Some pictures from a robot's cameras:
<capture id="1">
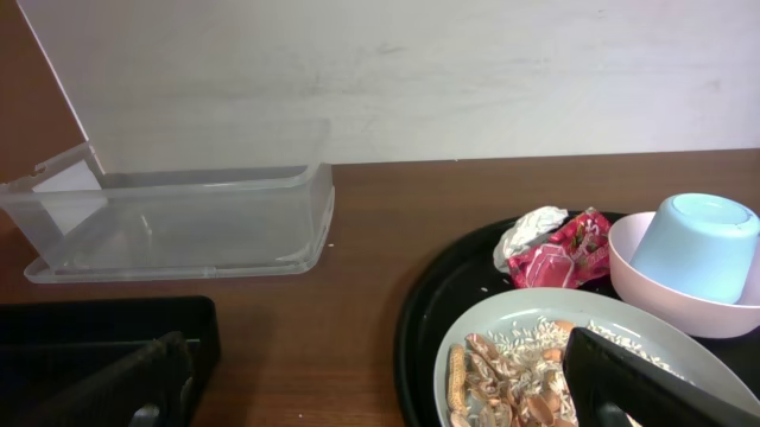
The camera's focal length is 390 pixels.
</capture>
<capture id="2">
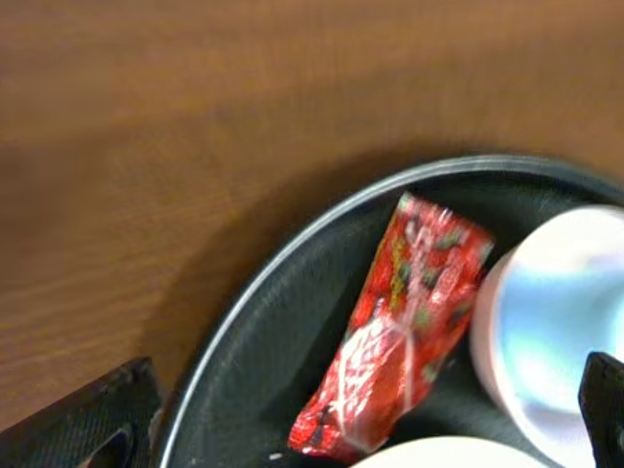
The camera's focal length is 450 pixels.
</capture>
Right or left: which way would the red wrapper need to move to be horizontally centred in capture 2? left
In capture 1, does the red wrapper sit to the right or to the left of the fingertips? right
